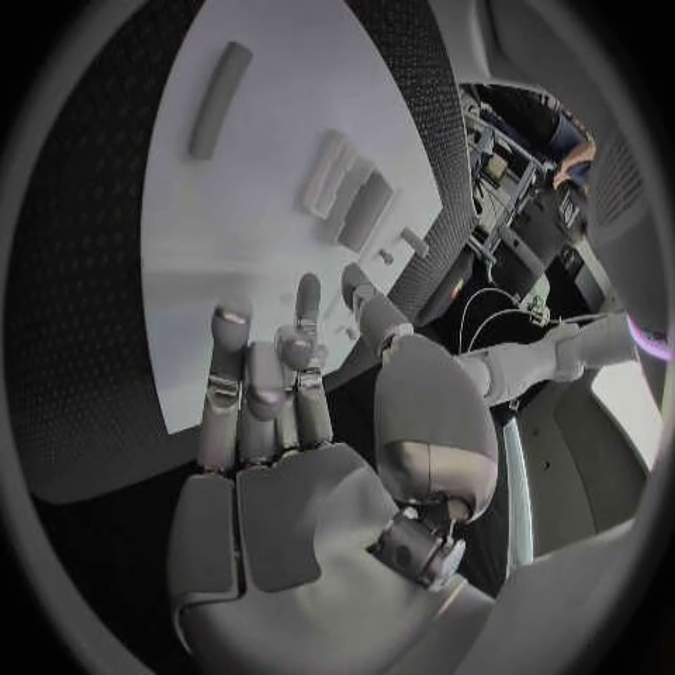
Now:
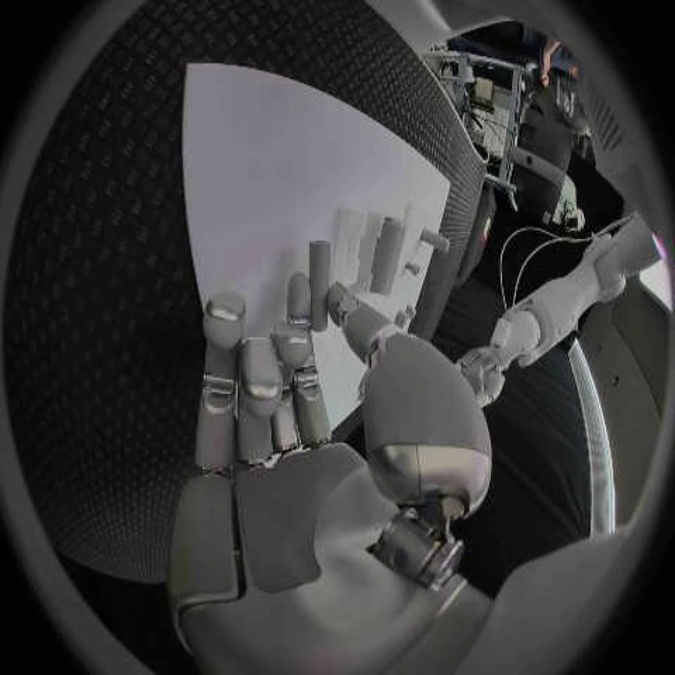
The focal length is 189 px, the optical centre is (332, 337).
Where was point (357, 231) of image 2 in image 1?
[343, 163]
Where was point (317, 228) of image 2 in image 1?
[303, 130]
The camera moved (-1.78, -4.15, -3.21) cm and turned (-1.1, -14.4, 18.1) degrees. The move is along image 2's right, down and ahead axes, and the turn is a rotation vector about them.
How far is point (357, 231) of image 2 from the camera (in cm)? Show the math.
Same point in image 1: (343, 163)
Lens distortion: too large to triangulate
Estimated depth ≈ 15.5 cm
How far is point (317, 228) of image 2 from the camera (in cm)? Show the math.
Same point in image 1: (303, 130)
Lens distortion: too large to triangulate
Estimated depth ≈ 13.6 cm
